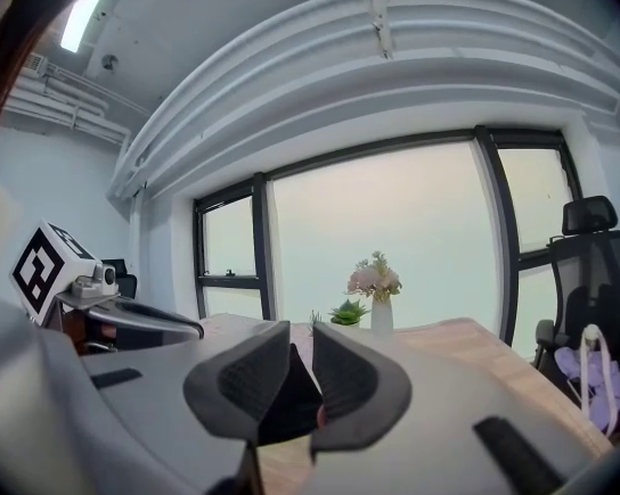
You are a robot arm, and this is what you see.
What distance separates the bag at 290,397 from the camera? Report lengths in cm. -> Approx. 34.4 centimeters.
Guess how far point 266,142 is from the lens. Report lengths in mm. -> Approx. 1002 millimeters.
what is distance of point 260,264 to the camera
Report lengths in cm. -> Approx. 131.0 centimeters.
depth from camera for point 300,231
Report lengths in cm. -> Approx. 129.9 centimeters.
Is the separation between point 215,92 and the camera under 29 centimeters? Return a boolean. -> False
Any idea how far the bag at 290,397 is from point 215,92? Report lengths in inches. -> Approx. 53.6 inches.
